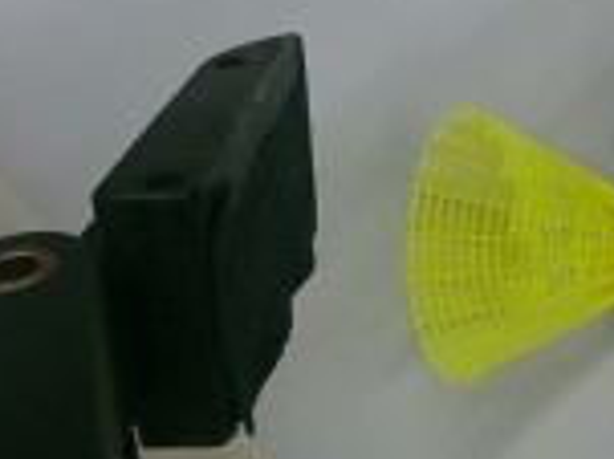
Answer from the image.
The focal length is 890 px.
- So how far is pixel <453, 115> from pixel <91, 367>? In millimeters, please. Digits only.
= 176
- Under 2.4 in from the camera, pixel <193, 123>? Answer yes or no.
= no
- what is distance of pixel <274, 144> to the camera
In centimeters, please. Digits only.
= 9.3
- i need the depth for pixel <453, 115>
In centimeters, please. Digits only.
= 23.1
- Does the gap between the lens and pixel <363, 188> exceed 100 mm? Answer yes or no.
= yes
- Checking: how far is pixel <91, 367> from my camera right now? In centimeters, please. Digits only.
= 6.8
